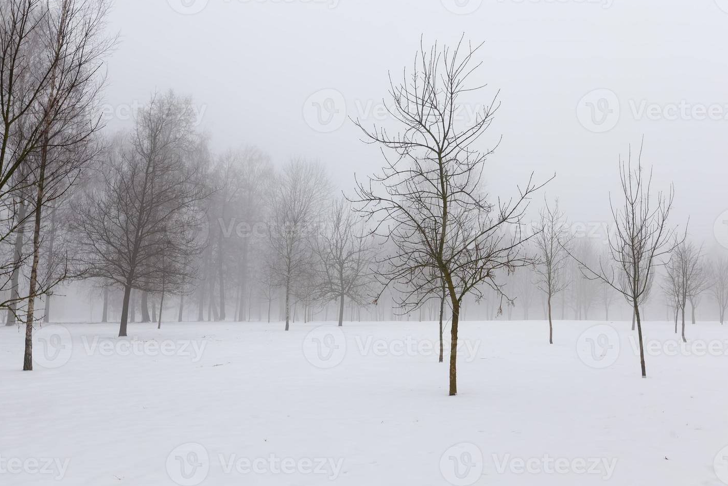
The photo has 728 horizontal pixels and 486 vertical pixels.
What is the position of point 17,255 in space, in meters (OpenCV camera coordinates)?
(-19.77, 0.71, 23.31)

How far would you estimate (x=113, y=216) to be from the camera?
2013 cm

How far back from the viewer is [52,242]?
2633 cm

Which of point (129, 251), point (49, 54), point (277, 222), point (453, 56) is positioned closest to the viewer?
point (453, 56)

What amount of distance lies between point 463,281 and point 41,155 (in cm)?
1153

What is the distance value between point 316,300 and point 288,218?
631 cm

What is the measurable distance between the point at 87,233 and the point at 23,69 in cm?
1442

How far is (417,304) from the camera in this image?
8.88m

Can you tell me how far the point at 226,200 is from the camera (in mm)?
38700

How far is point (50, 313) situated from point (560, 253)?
7189cm

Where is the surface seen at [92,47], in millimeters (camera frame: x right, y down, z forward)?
(-7291, -5259, 11043)

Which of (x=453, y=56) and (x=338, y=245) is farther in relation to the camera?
(x=338, y=245)

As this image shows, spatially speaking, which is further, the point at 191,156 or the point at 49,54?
the point at 191,156

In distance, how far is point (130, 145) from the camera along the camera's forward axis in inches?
1332

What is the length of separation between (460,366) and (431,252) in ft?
18.9

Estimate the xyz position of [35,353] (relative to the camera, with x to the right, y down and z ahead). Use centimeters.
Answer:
(-1091, 366, 1358)

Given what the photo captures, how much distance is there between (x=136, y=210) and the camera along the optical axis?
19.8m

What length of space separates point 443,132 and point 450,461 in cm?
681

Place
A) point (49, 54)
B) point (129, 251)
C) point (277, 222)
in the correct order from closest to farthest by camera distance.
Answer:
point (49, 54)
point (129, 251)
point (277, 222)

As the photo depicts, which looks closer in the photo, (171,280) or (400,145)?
(400,145)

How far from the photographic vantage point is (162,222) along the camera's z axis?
21.5m

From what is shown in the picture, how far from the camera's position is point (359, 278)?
1327 inches

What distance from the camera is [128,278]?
1835 centimetres
